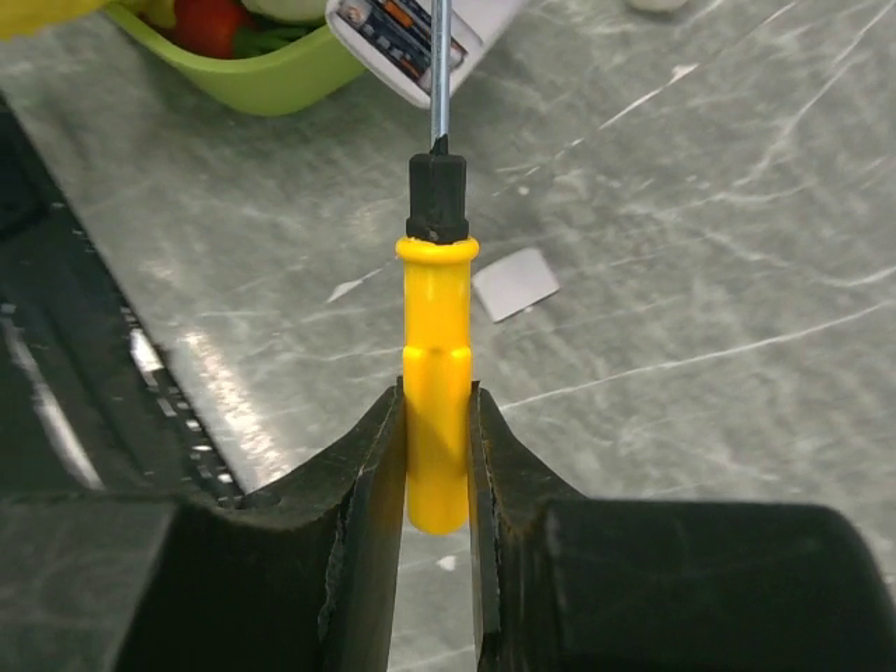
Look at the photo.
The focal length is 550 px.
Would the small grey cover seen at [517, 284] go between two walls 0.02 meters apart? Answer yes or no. No.
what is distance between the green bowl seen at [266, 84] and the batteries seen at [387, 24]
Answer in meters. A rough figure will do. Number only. 0.16
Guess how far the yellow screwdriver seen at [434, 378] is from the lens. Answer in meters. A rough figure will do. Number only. 0.13
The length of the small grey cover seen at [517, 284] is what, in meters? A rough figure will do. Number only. 0.05
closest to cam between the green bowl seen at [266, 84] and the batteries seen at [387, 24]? batteries
